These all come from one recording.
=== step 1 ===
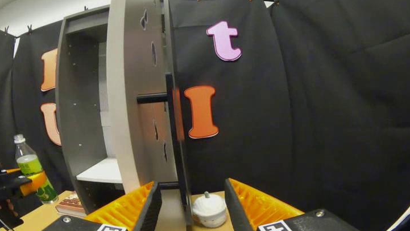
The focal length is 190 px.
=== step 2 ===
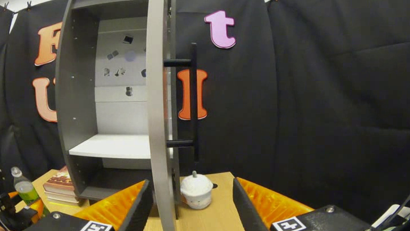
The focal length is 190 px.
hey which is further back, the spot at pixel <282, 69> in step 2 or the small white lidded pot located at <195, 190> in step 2 The spot at pixel <282, 69> in step 2.
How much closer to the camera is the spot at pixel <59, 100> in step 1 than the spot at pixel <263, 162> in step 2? 25.4 inches.
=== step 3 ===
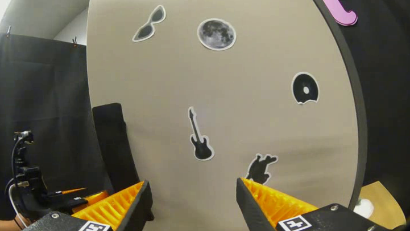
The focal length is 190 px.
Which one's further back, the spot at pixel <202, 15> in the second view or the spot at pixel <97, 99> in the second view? The spot at pixel <202, 15> in the second view.
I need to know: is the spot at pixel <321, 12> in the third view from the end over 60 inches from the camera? No.
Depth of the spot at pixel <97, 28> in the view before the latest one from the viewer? ~21.4 inches.
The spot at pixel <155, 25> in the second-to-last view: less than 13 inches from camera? Yes.
